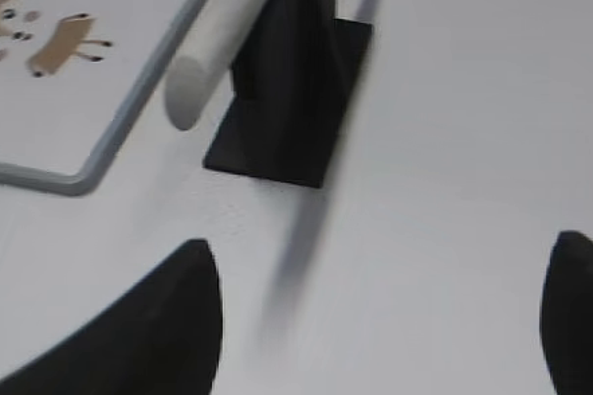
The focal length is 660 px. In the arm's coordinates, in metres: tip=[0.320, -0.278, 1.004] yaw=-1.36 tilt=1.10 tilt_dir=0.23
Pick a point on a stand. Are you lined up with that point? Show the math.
Stand: pixel (290, 71)
Going straight down, the gripper lands: below the image
Offset right in the image ~ -0.058 m
Offset up in the image ~ 0.233 m
Image right, in the arm's axes = (cos(yaw), sin(yaw)) = (cos(-1.36), sin(-1.36)) = (0.209, -0.978)
Image up, in the arm's axes = (-sin(yaw), cos(yaw)) = (0.978, 0.209)
Move = offset right * image right + offset up * image up = -0.058 * (0.209, -0.978) + 0.233 * (0.978, 0.209) = (0.216, 0.105) m
Goal = tip + move = (0.320, -0.278) + (0.216, 0.105) = (0.536, -0.173) m
Length of the move = sqrt(0.216**2 + 0.105**2) = 0.240 m
Lined up (within 0.02 m)? 0.240 >= 0.02, so no
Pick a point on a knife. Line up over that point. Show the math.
Knife: pixel (223, 22)
Going straight down, the gripper lands: below the image
Offset right in the image ~ -0.072 m
Offset up in the image ~ 0.176 m
Image right, in the arm's axes = (cos(yaw), sin(yaw)) = (cos(-1.36), sin(-1.36)) = (0.209, -0.978)
Image up, in the arm's axes = (-sin(yaw), cos(yaw)) = (0.978, 0.209)
Move = offset right * image right + offset up * image up = -0.072 * (0.209, -0.978) + 0.176 * (0.978, 0.209) = (0.157, 0.107) m
Goal = tip + move = (0.320, -0.278) + (0.157, 0.107) = (0.477, -0.171) m
Length of the move = sqrt(0.157**2 + 0.107**2) = 0.190 m
Lined up before the move (within 0.02 m)? 0.190 >= 0.02, so no
